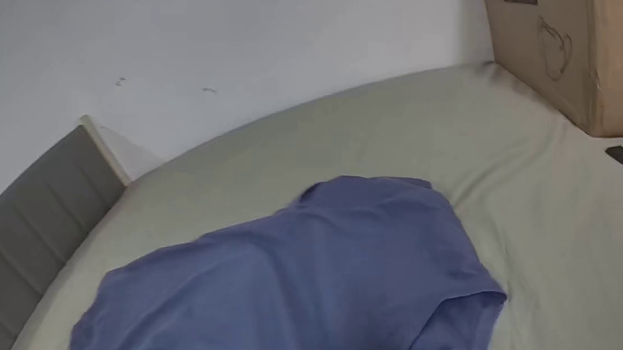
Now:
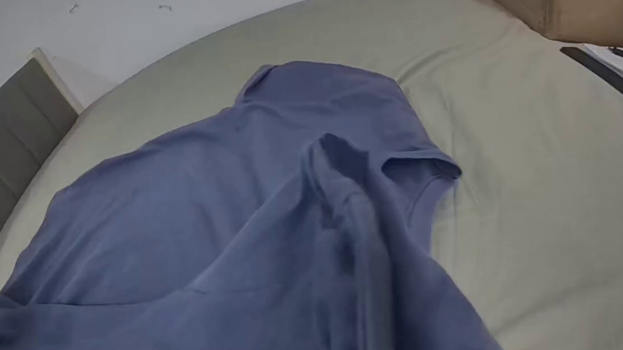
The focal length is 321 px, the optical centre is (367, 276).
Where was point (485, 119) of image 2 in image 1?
[539, 258]
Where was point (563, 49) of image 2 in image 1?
[608, 150]
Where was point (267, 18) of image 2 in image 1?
[310, 110]
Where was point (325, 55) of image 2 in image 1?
[372, 167]
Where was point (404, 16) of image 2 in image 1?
[448, 117]
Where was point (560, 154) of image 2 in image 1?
[613, 297]
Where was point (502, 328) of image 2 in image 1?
out of view
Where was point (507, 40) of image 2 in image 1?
[553, 145]
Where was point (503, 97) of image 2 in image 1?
[556, 227]
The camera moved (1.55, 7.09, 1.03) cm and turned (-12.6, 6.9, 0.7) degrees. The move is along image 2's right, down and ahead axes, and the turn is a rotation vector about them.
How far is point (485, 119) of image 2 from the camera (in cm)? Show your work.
In image 1: (539, 258)
Lens distortion: too large to triangulate
Estimated depth ≈ 27.2 cm
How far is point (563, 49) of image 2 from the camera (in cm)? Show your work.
In image 1: (608, 150)
Lens distortion: too large to triangulate
Estimated depth ≈ 33.8 cm
